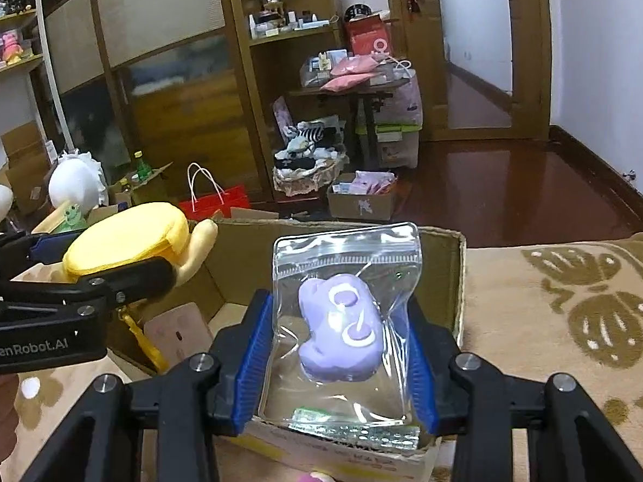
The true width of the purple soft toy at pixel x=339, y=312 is 2.4 centimetres.
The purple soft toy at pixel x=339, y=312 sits 10.6 centimetres from the camera.
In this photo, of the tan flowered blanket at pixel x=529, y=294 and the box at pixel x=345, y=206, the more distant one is the box.
